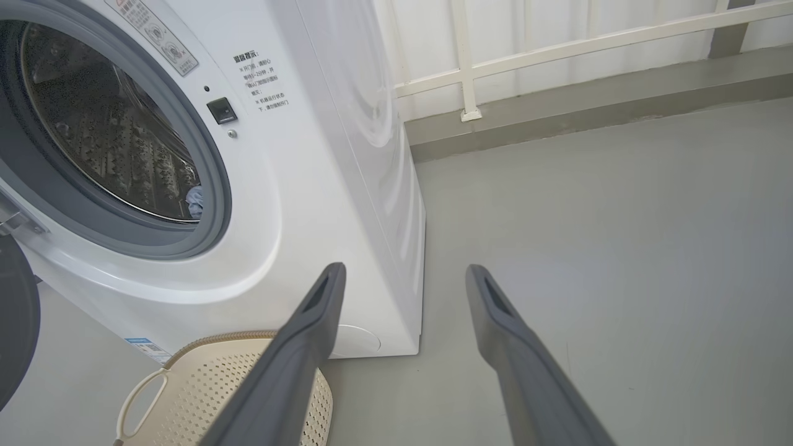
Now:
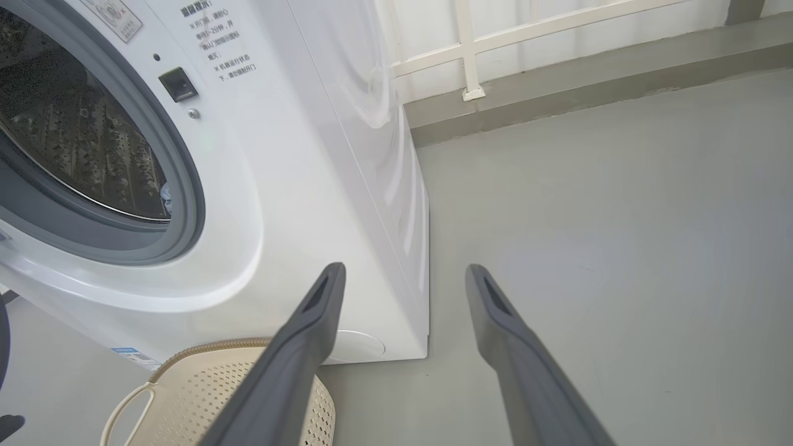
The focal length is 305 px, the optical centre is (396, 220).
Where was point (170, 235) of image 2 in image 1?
[196, 234]
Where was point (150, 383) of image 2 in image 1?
[164, 369]
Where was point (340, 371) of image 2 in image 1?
[339, 364]
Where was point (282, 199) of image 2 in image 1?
[299, 206]
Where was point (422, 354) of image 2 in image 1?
[414, 351]
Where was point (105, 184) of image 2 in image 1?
[130, 187]
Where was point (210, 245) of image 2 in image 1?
[231, 244]
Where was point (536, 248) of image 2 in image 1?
[522, 259]
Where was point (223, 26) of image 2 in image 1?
[265, 71]
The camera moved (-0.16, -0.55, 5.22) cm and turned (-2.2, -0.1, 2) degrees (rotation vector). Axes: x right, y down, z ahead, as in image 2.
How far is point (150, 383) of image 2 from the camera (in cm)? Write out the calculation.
Same point in image 1: (164, 369)
Lens distortion: too large to triangulate
Depth ≈ 42.2 cm
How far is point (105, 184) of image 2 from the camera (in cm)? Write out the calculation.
Same point in image 1: (130, 187)
Lens distortion: too large to triangulate
Depth ≈ 50.1 cm
